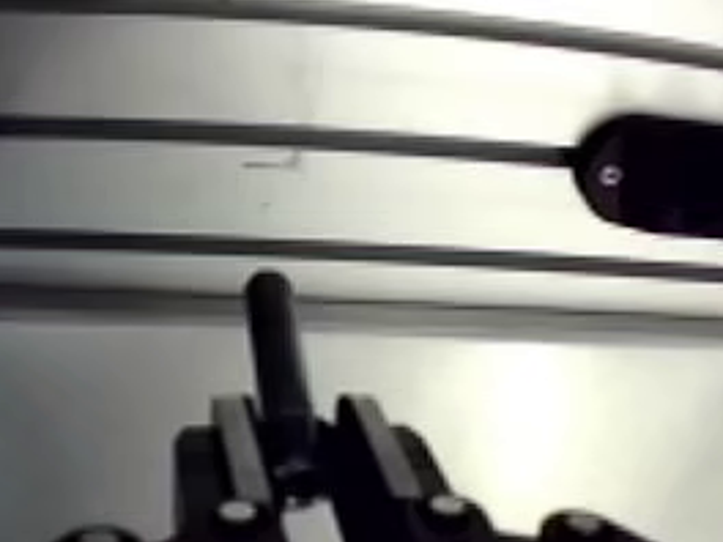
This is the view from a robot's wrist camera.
Input: Find which of the bolt near x=269, y=343 and the surface at x=91, y=483 lies farther from the camera.
[1] the surface at x=91, y=483
[2] the bolt near x=269, y=343
Output: [1]
Input: Now determine: the surface at x=17, y=173 or the surface at x=261, y=524, which is farther from the camera?
[1] the surface at x=17, y=173
[2] the surface at x=261, y=524
Output: [1]
Input: Need to know the nearer one: the surface at x=480, y=411 or the surface at x=34, y=321.
[1] the surface at x=34, y=321
[2] the surface at x=480, y=411
Output: [1]
